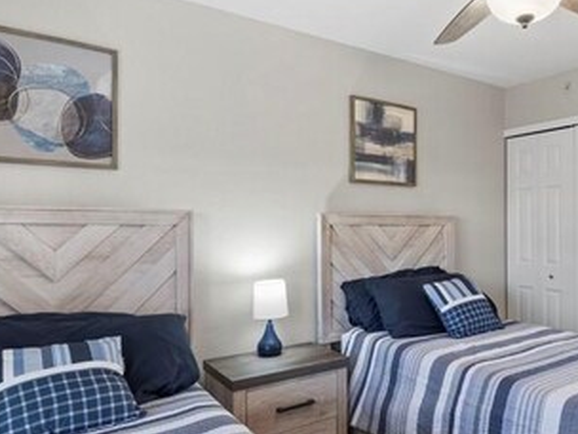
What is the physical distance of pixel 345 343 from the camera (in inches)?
108

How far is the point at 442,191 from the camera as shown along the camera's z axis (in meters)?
3.57

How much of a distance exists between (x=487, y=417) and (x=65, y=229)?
1922 millimetres

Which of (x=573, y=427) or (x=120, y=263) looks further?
(x=120, y=263)

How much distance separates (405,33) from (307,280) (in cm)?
157

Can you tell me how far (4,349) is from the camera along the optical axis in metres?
1.82

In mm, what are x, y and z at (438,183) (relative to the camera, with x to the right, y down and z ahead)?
(1101, -240, 3559)

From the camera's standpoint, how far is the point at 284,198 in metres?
2.98

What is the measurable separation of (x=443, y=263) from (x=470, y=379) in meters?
1.60

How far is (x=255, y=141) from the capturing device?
2.92m

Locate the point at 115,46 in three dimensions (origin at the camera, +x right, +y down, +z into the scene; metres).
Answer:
(-0.76, -0.77, 2.63)

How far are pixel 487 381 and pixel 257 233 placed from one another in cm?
151

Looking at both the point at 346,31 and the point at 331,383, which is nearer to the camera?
the point at 331,383

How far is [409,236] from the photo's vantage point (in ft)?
10.9

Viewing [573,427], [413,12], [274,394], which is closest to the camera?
[573,427]

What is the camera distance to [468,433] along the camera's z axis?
183 centimetres

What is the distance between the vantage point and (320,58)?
3.14 meters

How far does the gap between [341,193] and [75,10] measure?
1.58 metres

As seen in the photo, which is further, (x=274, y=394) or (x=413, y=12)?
(x=413, y=12)

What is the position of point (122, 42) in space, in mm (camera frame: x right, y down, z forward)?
(-736, -799, 2648)

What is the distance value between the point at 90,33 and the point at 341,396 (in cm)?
206

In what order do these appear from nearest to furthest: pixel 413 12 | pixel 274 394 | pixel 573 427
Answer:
pixel 573 427 → pixel 274 394 → pixel 413 12

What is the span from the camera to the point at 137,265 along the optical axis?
8.15 feet
